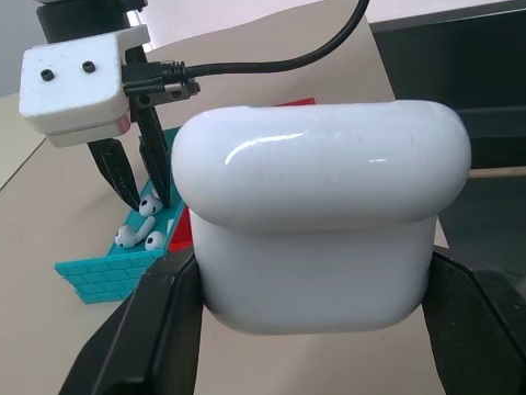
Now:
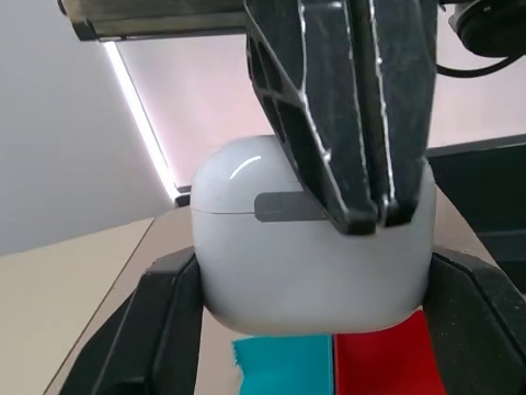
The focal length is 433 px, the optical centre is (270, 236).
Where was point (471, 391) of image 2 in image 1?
on the gripper
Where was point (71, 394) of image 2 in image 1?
on the gripper
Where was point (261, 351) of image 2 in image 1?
hidden
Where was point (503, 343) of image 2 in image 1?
on the gripper
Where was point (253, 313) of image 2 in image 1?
moved
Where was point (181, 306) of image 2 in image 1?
on the gripper
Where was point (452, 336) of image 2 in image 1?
on the gripper
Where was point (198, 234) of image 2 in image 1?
moved
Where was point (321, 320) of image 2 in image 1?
moved
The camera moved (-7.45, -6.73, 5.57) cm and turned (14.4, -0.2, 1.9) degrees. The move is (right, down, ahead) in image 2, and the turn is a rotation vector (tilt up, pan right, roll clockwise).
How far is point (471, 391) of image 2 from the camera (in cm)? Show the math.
Same point in image 1: it moves with the camera, so can't triangulate
Depth by eye: about 7.4 cm
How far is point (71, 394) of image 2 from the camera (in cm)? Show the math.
Same point in image 1: it moves with the camera, so can't triangulate
Depth by eye: about 6.0 cm
